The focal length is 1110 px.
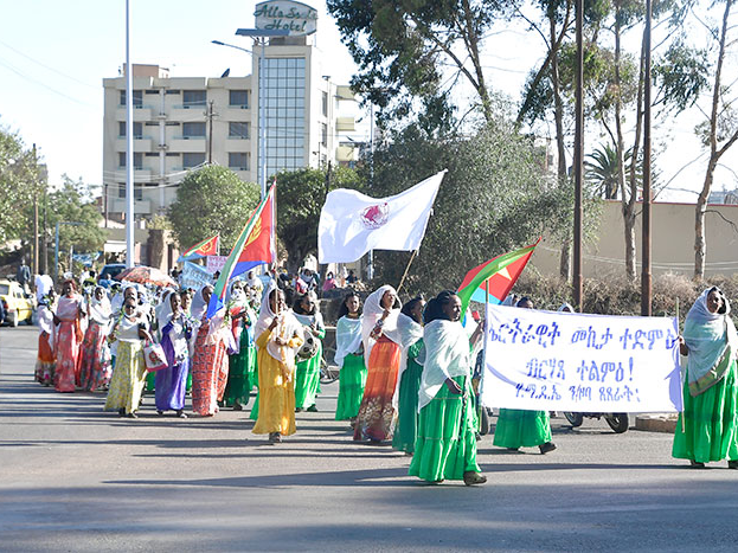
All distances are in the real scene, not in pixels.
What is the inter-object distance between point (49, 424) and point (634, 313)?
22.5 metres

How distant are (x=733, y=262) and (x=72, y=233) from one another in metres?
40.6

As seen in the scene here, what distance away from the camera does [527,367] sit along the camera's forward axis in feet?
35.1

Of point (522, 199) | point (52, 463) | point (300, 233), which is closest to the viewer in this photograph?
point (52, 463)

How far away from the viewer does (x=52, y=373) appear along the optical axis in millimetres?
18899

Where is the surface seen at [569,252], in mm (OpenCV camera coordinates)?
(6616, -783, 36654)

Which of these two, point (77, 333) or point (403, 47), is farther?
point (403, 47)

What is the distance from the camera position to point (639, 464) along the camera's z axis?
1094cm

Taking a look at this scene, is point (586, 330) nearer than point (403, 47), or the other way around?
point (586, 330)

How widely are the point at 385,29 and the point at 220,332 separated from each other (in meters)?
21.8

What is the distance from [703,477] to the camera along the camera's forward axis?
398 inches

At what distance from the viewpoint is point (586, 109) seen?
1427 inches

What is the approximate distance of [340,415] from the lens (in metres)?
14.6

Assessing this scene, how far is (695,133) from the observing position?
36.0m

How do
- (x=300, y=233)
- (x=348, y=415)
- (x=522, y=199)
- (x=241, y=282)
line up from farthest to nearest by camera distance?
(x=300, y=233), (x=522, y=199), (x=241, y=282), (x=348, y=415)

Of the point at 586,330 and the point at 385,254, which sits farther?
the point at 385,254

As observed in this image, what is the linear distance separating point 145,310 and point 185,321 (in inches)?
24.2

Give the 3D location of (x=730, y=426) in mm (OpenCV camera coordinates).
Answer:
(3496, 1456, 10715)

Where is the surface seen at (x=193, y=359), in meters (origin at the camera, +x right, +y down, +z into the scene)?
(-2.35, 1.11, 14.90)

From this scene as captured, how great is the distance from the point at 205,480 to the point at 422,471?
191 centimetres

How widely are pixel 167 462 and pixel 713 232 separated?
37.8m

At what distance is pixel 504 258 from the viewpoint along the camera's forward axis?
11674 millimetres

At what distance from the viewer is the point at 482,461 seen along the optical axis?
11.1 m
